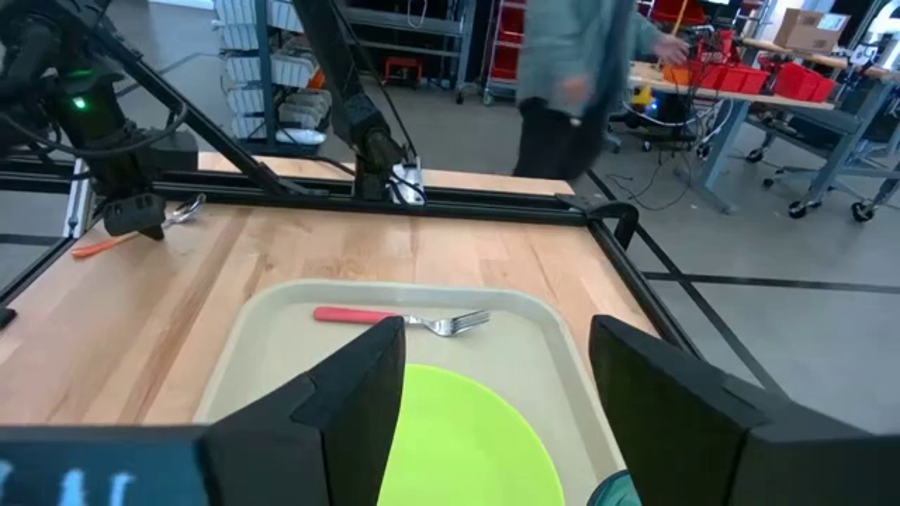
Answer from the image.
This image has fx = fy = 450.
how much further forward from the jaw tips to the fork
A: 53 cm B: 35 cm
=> B
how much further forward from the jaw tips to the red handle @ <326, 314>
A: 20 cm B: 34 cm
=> B
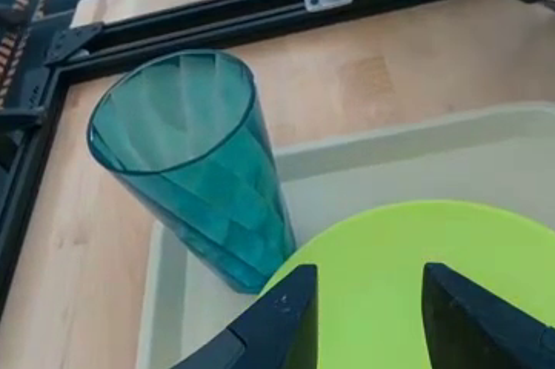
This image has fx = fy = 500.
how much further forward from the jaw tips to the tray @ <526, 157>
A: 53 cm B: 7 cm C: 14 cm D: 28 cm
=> D
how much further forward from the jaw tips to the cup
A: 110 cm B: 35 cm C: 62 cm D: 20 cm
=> D
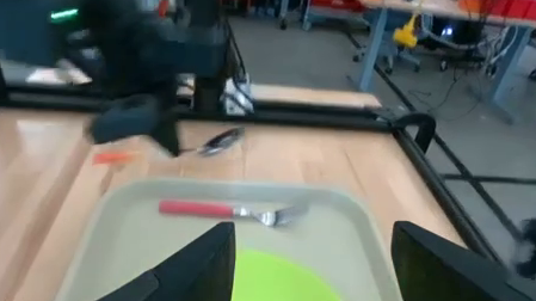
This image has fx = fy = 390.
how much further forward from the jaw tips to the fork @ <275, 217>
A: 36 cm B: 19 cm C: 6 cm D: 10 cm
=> A
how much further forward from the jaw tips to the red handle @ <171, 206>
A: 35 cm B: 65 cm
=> A
